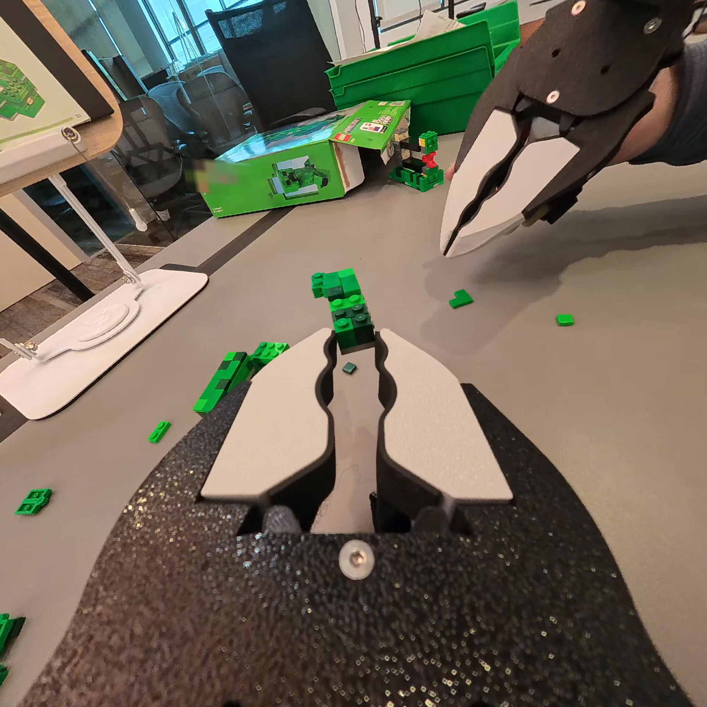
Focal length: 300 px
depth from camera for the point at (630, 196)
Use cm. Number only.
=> 27.2
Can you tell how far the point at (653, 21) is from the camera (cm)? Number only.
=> 14.6
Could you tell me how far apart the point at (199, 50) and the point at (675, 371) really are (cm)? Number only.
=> 649.1
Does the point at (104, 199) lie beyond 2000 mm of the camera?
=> yes
